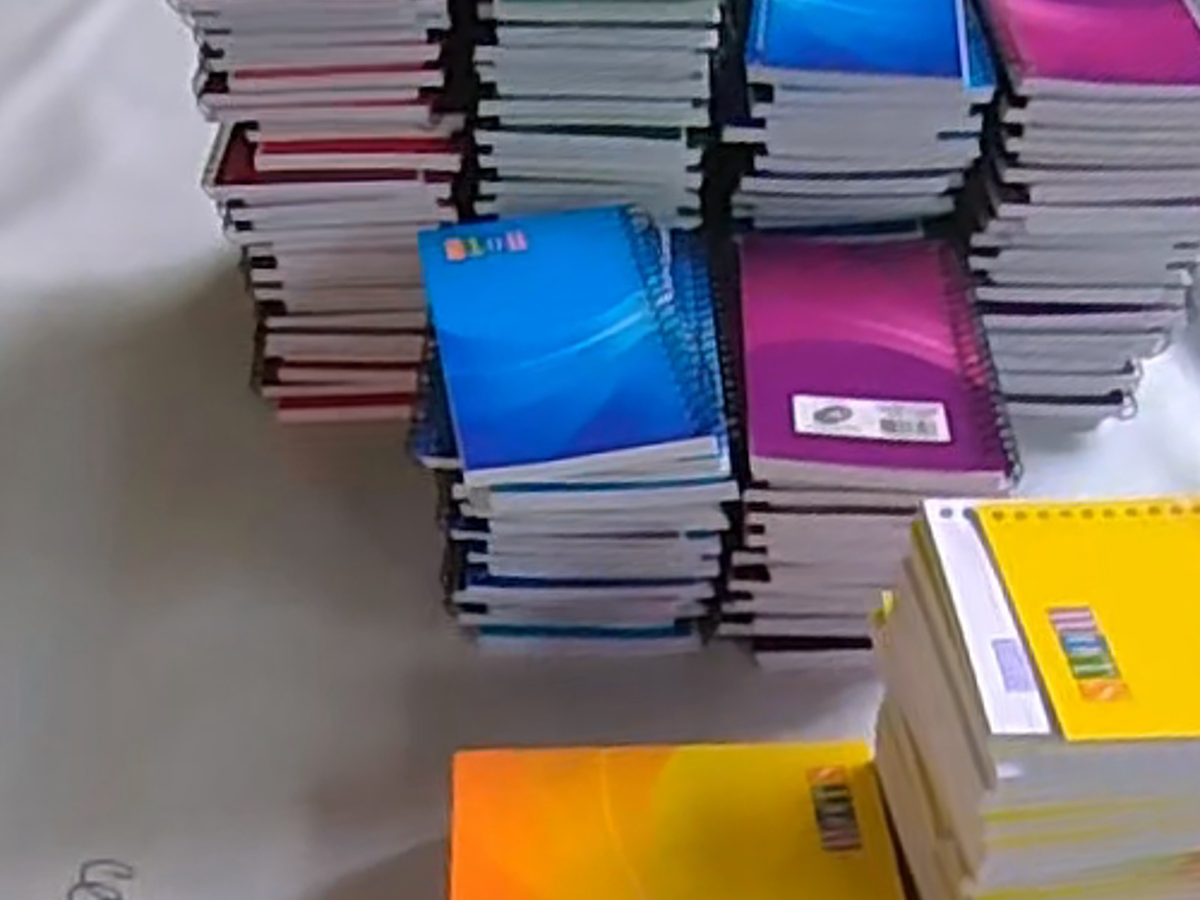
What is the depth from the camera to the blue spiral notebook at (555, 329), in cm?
50.2
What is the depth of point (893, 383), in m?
0.52
